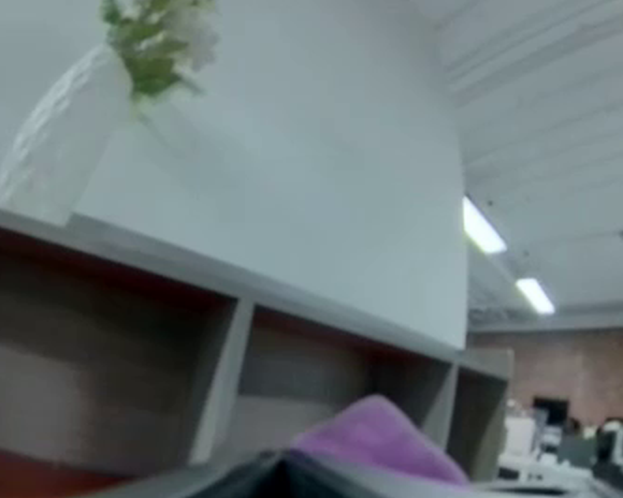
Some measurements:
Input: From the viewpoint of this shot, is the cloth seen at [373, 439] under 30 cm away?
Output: yes
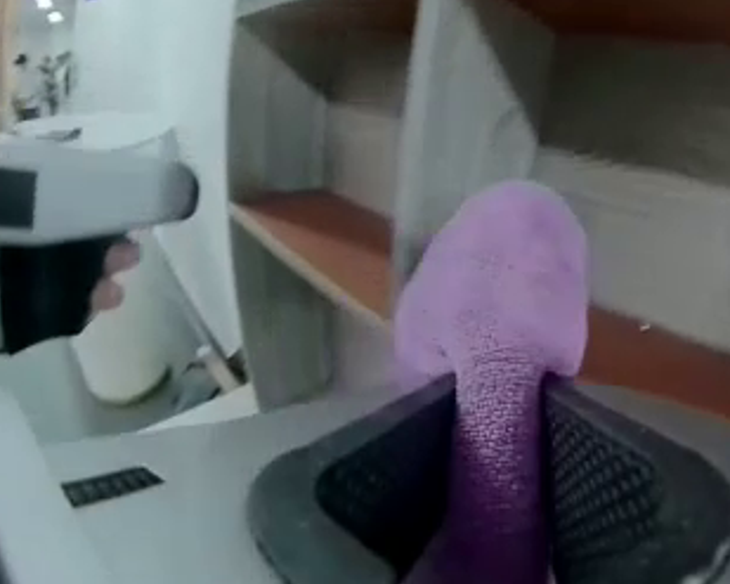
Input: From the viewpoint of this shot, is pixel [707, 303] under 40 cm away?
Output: yes
